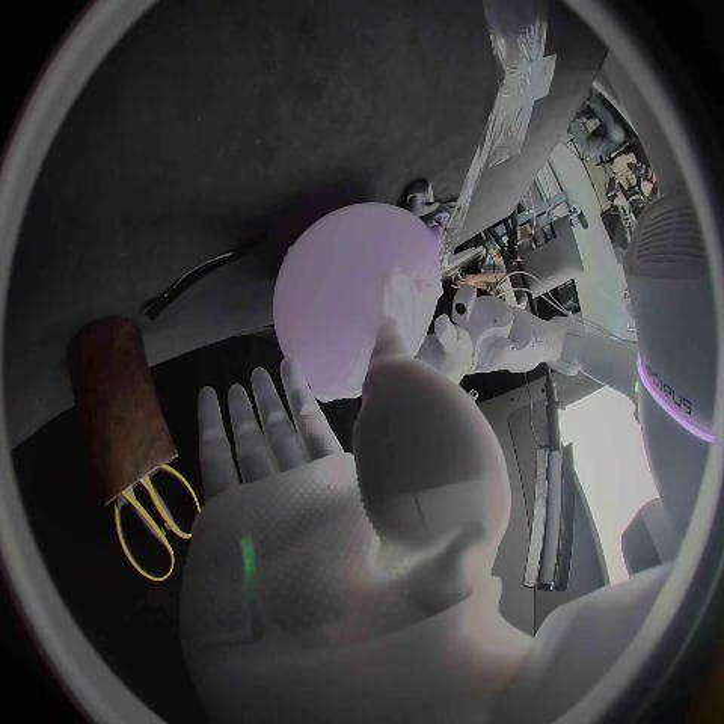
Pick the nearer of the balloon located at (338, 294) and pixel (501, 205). the balloon located at (338, 294)
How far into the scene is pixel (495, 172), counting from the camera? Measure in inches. roughly 9.2 in
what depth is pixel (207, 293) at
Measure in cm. roughly 18.1 cm
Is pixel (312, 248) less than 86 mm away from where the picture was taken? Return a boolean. false
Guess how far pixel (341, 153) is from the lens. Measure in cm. roughly 12.5 cm
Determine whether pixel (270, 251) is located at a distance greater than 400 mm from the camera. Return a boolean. false
